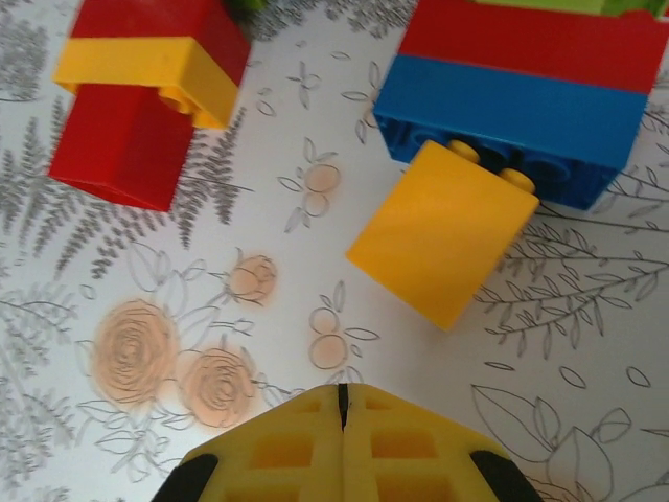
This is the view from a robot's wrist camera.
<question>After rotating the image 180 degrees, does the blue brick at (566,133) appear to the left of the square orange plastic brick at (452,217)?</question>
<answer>Yes</answer>
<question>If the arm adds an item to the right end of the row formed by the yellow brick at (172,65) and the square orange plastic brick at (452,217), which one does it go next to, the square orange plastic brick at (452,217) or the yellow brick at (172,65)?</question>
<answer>The square orange plastic brick</answer>
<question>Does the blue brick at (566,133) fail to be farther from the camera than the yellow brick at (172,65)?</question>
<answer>Yes</answer>
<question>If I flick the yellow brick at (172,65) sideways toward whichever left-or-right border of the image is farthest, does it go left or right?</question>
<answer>Right</answer>
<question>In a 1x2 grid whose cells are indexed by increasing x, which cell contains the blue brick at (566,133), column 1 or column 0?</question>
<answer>Column 1</answer>
